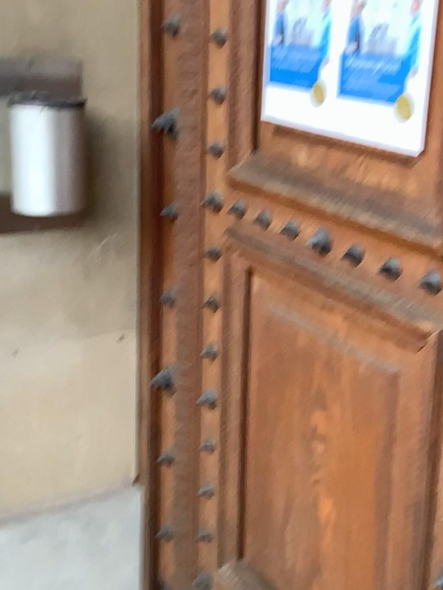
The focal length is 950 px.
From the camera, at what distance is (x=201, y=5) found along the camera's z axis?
5.77 feet

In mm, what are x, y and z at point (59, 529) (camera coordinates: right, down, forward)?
(-365, 529, 2167)

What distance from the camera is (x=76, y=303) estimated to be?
2059mm

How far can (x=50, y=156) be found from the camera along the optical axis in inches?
69.7

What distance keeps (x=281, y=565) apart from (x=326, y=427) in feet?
1.15

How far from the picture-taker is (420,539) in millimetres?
1402

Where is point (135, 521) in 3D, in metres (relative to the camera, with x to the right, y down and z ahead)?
(-0.20, 0.53, 2.26)

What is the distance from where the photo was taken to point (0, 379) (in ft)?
6.65

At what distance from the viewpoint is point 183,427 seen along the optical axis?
204 centimetres

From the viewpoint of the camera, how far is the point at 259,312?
1.76 metres

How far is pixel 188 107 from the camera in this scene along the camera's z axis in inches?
72.5

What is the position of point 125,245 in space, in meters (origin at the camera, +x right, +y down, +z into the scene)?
(-0.21, -0.11, 2.08)

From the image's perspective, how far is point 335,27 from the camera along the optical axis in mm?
1448

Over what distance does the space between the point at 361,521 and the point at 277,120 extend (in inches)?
27.1
